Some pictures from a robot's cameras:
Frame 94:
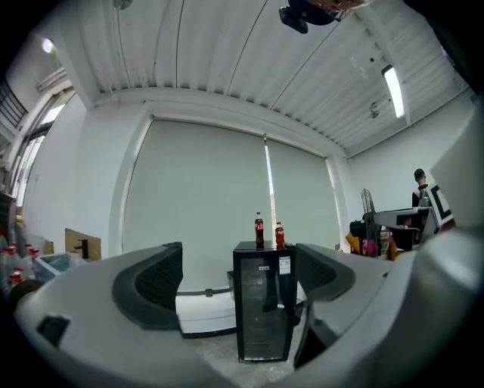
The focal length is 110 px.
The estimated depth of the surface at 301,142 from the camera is 6 feet.
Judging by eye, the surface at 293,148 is 6 feet from the camera.
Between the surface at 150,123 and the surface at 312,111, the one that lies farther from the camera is the surface at 312,111.
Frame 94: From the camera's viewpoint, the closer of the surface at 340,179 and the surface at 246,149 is the surface at 246,149.
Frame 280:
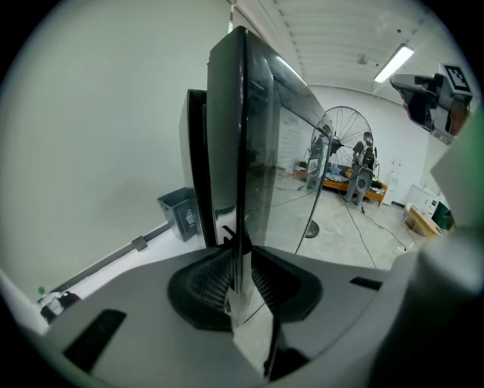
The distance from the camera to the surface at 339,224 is 4 feet.
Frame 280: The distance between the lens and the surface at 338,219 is 5 feet.
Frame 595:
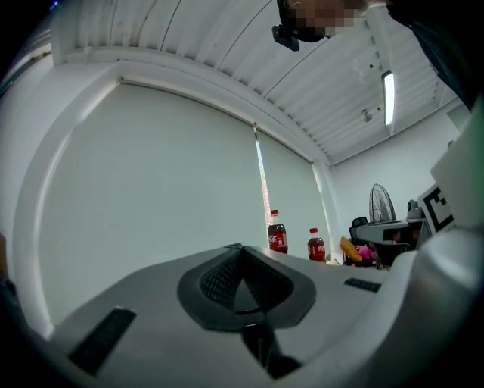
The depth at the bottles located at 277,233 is 1 foot.
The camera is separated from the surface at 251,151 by 4 feet.
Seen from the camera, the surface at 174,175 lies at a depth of 2 feet.
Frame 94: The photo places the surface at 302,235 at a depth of 5 feet.
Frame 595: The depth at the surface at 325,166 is 8 feet.
